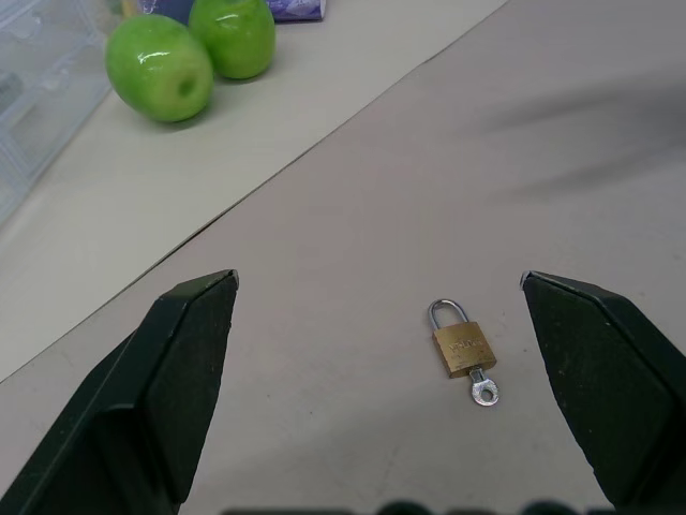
how far past the point at (x=614, y=453) is the point at (x=194, y=67), depth-wise
Report lengths in inches. Roughly is fine. Answer in a sentence.
=> My estimate is 9 inches.
Looking at this photo, what's the depth of the point at (x=459, y=335), in inches? Roughly is fine. Answer in a sentence.
=> I'd estimate 8 inches.
Checking: how far is the point at (x=378, y=384) from the point at (x=566, y=347), in inches? Roughly is fine. Tell me briefly.
=> About 5 inches, straight-line.
What's the range from the camera to the point at (x=378, y=384), in inches? Roughly is fine. Tell me briefly.
=> About 8 inches.
depth check: the point at (x=374, y=371) vs the point at (x=566, y=347), which is farther
Answer in a sentence.
=> I'd go with the point at (x=374, y=371).
Is the separation between the point at (x=151, y=392) and the camera under 1 inch? (yes/no)
=> No
